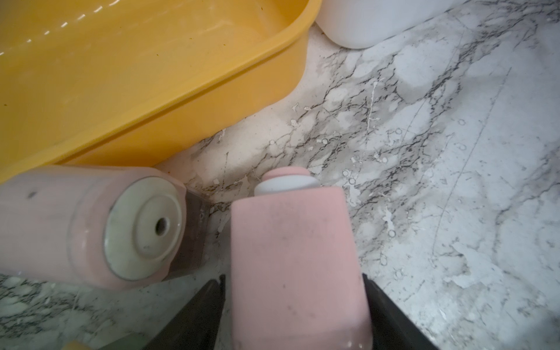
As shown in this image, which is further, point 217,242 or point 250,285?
point 217,242

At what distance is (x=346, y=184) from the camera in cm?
15.9

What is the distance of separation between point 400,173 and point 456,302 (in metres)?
0.089

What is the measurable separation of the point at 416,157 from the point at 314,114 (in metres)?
0.091

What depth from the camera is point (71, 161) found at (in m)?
0.113

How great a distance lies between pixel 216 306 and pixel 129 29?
0.946 feet

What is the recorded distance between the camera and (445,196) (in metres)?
0.150

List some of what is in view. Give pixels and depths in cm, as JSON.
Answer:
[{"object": "pink pencil sharpener", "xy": [291, 242], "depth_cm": 7.5}]

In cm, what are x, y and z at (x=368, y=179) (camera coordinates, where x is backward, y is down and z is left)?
(-15.9, 0.1, -6.7)

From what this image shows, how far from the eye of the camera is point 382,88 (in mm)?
180

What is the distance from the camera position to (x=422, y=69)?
18.2cm

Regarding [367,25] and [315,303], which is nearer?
[315,303]

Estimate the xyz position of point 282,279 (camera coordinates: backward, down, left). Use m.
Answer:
(-0.072, 0.035, 0.001)

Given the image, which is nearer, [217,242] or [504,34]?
[217,242]

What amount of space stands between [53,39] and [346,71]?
0.322 m

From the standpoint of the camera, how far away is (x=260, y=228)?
78mm

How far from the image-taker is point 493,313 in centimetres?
12.8

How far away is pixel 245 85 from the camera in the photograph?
0.129m
